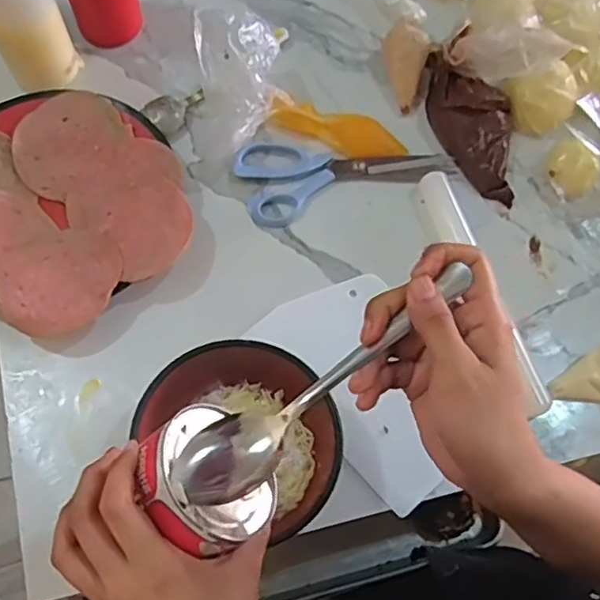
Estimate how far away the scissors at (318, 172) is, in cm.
58.5
